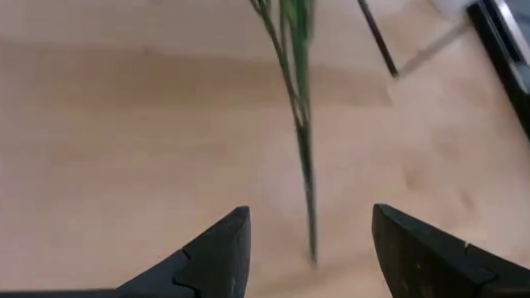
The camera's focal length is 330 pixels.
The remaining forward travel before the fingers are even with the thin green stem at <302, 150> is 0.19 m.
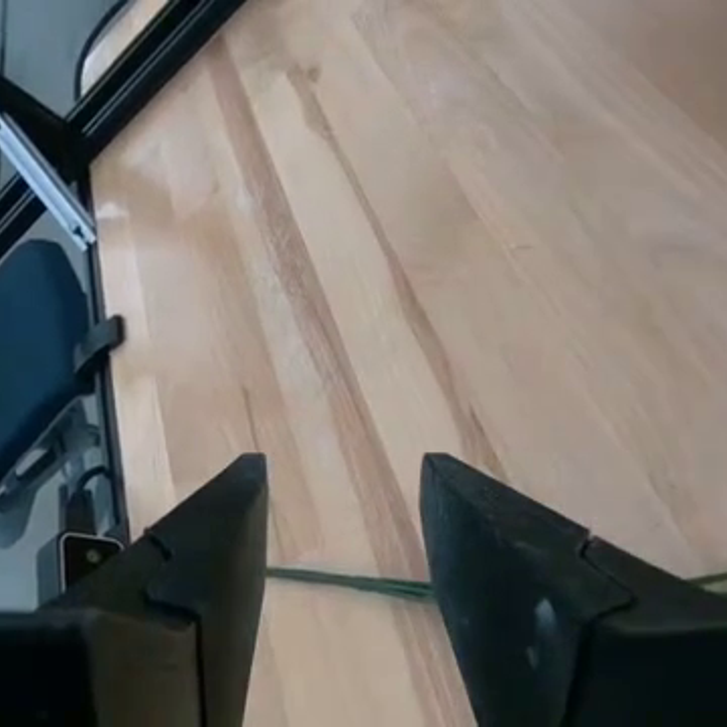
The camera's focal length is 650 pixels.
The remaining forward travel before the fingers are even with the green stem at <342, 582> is 0.15 m.
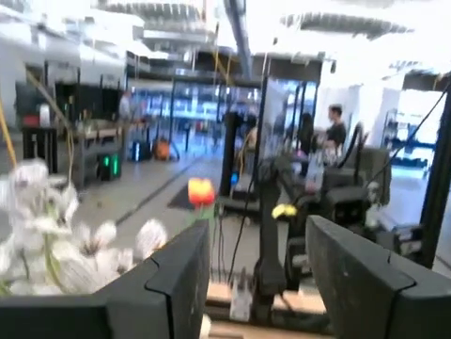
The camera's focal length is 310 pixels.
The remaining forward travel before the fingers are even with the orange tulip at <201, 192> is 0.34 m.
